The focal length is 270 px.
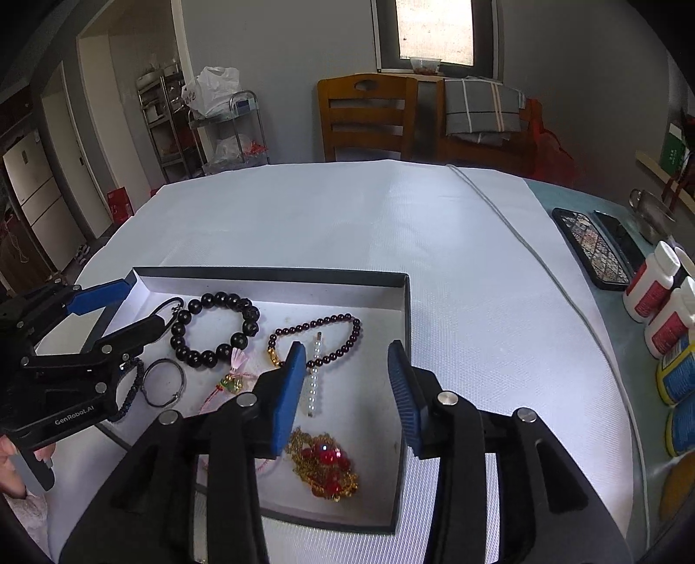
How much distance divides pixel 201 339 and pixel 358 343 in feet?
0.454

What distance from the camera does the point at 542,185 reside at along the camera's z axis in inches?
14.52

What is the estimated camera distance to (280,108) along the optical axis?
3.226 ft

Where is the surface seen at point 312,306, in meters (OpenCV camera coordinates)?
(-0.027, 0.018, 0.227)

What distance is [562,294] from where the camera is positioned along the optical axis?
0.682 feet

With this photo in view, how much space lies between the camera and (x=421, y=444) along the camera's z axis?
6.2 centimetres

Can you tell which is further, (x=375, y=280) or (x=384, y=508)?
(x=375, y=280)

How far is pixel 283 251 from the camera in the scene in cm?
28.8

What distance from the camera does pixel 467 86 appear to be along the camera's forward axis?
68.7 cm

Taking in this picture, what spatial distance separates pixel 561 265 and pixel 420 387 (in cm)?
27.6

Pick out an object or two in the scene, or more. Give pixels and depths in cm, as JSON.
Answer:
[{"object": "folded grey cloth", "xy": [482, 110], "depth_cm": 71.5}]

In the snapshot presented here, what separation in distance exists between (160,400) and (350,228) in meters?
0.267

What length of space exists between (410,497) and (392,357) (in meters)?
0.100

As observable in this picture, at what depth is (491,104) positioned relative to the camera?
0.689m

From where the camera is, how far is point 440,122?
32.06 inches

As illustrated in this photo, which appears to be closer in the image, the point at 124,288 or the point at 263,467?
the point at 263,467

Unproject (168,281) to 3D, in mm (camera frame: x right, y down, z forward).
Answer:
(-186, -4, 239)
